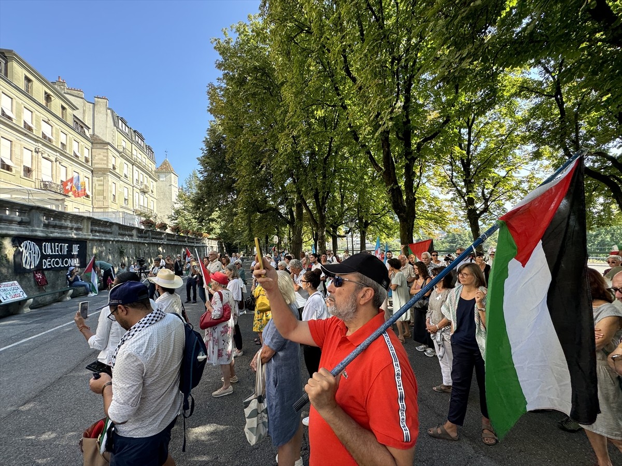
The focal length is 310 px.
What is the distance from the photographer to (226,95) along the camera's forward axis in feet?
65.6

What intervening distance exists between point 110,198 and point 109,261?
103ft

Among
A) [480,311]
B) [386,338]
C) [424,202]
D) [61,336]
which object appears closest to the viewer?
[386,338]

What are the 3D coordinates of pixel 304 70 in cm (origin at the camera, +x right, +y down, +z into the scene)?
(-30, -704, 1318)

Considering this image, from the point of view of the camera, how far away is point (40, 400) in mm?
4512

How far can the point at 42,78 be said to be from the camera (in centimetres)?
3142

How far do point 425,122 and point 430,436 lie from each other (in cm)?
1185

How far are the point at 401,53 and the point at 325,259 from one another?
936 centimetres

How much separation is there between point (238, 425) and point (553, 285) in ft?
12.6

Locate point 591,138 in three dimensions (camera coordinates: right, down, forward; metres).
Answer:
(11.74, -3.96, 12.78)

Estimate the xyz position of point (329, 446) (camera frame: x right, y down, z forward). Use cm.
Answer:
(10, 110, 158)

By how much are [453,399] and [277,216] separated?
25.5 metres

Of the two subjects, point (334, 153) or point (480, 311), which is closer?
point (480, 311)

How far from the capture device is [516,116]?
711 inches

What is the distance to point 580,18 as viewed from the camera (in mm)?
5320

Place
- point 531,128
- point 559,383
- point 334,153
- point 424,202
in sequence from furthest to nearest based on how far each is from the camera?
point 424,202 > point 334,153 > point 531,128 > point 559,383

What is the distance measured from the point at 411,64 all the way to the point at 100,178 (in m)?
46.6

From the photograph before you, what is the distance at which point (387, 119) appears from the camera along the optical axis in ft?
26.5

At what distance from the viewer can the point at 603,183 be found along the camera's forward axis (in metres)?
13.5

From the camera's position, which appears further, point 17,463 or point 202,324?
point 202,324

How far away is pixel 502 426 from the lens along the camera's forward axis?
204 cm

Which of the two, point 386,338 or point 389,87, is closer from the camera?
point 386,338

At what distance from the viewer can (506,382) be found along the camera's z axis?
2117mm
